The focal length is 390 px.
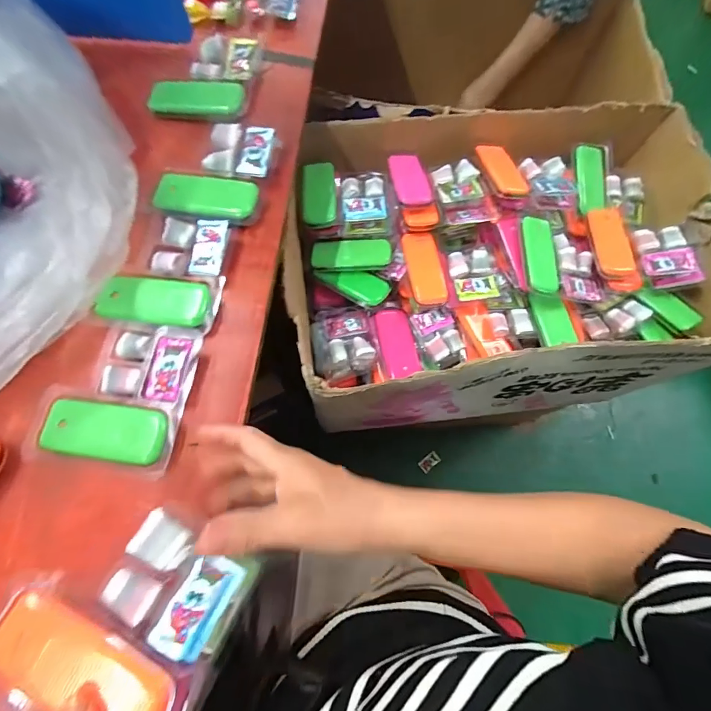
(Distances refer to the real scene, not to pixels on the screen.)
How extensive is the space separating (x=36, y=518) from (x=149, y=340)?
16.6cm

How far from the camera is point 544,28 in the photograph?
62.9cm

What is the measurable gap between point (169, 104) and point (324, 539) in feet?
1.517

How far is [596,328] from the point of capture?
51.4 cm

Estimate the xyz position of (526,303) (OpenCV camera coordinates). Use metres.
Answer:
(0.229, -0.069, 0.522)

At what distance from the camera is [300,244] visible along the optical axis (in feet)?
1.684

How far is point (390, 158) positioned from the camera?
1.735 feet

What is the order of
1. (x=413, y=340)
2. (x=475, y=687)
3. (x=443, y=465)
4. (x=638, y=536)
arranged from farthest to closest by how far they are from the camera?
(x=443, y=465) > (x=413, y=340) > (x=638, y=536) > (x=475, y=687)

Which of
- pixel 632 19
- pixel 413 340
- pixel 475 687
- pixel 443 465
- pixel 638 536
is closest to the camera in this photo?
pixel 475 687

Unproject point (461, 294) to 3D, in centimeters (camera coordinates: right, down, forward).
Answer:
(13.2, -7.5, 48.5)

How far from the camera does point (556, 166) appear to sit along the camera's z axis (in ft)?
1.695

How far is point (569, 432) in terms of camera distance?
1006mm

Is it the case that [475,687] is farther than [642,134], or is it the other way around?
[642,134]

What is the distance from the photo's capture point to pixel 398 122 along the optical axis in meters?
0.506

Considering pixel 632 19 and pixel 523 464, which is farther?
pixel 523 464

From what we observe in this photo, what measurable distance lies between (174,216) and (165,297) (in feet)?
0.279

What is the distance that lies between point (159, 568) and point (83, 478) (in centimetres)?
15.0

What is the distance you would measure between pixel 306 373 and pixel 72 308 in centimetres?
20.4

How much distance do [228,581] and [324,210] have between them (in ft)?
1.363

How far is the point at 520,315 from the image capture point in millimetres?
508

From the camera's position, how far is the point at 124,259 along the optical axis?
0.358 metres

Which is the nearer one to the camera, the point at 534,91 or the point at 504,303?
the point at 504,303

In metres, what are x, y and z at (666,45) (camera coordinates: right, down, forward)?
(1.107, -1.103, 1.386)
